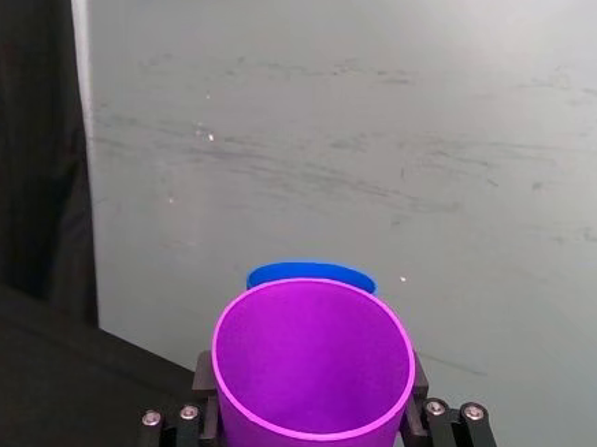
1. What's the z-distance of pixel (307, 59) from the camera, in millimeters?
Roughly 691 mm.
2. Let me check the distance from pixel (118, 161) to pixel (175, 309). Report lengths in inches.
roughly 11.1 in
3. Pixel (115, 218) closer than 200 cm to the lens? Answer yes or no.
yes
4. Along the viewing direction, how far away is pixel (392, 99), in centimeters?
63.7 cm from the camera.
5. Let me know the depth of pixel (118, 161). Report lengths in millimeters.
That's 943 mm.
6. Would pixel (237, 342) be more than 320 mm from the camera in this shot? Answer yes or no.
no
